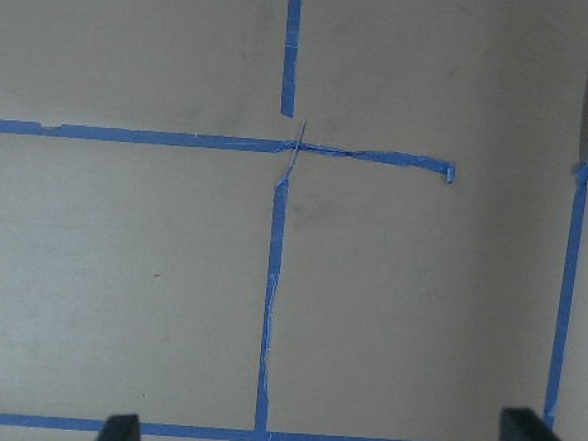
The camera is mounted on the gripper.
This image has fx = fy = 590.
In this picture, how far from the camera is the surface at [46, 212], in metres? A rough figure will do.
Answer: 0.46 m
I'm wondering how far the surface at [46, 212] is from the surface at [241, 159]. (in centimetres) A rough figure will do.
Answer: 16 cm
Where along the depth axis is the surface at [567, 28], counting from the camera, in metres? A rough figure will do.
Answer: 0.46 m
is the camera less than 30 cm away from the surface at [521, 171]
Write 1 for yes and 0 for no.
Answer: 0
